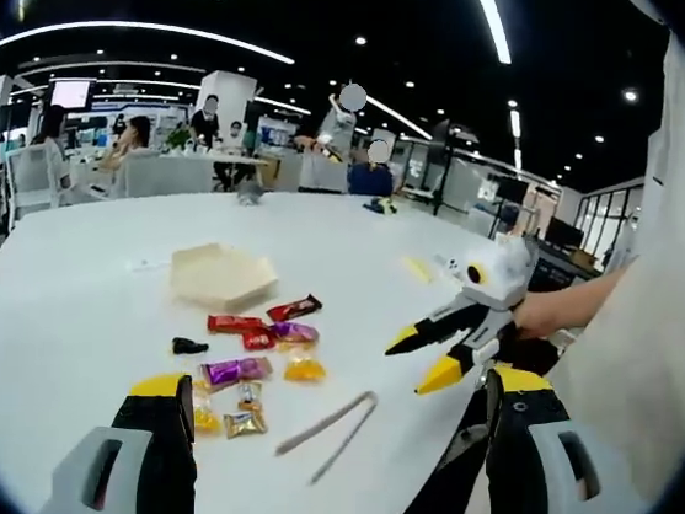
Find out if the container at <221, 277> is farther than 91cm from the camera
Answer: nope
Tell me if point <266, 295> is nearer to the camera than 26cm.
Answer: nope
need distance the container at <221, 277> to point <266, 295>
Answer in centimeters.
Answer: Somewhere around 9.7cm.
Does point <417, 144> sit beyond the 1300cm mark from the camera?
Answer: nope
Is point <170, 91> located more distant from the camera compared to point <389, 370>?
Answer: yep
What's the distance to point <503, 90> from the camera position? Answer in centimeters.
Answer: Approximately 273.2cm.
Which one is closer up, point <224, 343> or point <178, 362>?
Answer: Point <178, 362> is nearer the lens.
